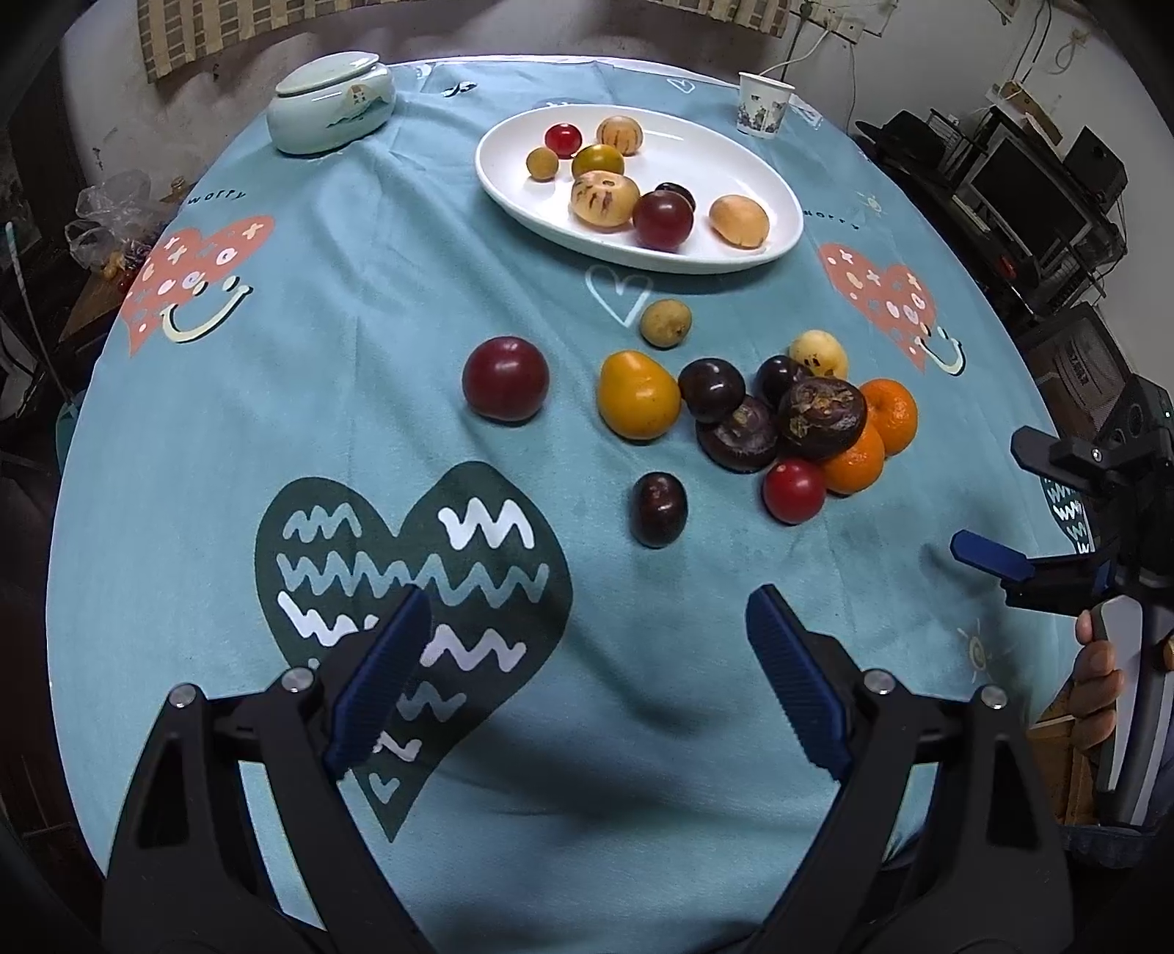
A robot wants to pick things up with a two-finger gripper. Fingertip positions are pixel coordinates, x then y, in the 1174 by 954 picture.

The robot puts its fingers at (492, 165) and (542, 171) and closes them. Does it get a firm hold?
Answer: No

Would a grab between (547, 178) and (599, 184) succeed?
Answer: No

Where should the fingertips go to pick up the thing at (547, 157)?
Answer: [[514, 167], [569, 177]]

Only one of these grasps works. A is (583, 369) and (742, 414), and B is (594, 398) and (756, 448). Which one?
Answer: A

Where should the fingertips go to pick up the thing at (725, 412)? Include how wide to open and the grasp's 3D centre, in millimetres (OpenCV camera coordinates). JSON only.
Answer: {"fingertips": [[573, 383], [746, 423]], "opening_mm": 88, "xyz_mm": [37, -30, 212]}

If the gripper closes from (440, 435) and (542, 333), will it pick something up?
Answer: Yes

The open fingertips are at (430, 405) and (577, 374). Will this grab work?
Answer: Yes

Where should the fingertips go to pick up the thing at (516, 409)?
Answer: [[442, 390], [569, 389]]

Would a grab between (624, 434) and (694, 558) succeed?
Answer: No

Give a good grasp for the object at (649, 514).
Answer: [[604, 506], [701, 520]]

